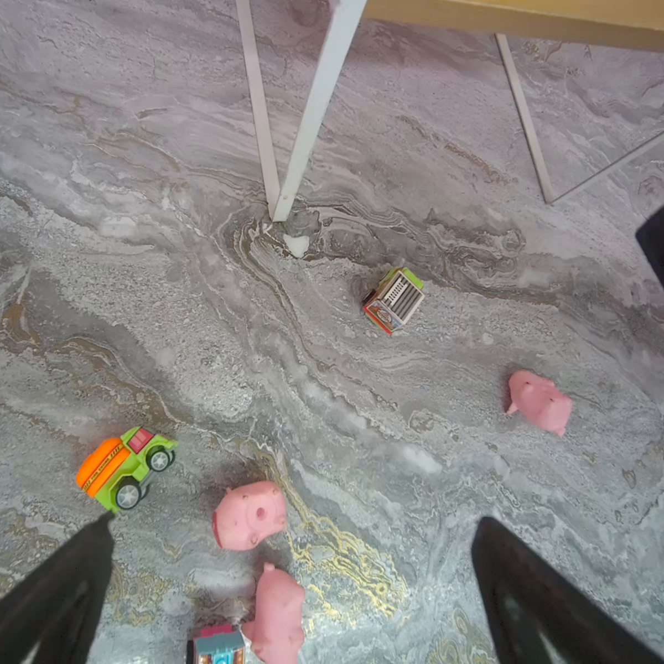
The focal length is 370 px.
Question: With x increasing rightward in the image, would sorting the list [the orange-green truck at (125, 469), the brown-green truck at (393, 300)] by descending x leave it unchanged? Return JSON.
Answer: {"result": "no"}

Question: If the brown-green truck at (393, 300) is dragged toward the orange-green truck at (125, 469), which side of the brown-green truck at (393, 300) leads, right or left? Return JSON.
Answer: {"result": "left"}

